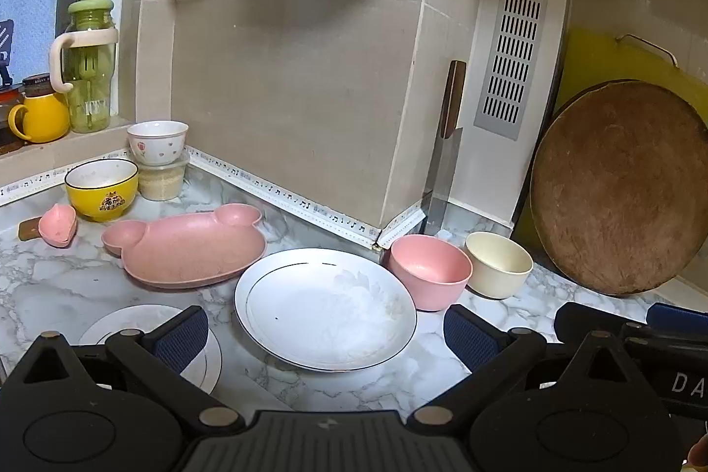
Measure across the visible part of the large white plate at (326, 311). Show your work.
Actual size ≈ 19.9 cm
Edge pixels: (236, 310), (415, 310)
Apparent size = 415 - 236 = 179 px
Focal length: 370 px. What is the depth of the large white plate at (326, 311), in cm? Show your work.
Depth = focal length * actual size / apparent size = 370 * 19.9 / 179 = 41.1 cm
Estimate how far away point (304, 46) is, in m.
0.442
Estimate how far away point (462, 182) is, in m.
0.624
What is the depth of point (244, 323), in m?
0.359
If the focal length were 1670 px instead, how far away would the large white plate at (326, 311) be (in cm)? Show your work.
Depth = focal length * actual size / apparent size = 1670 * 19.9 / 179 = 185.7 cm
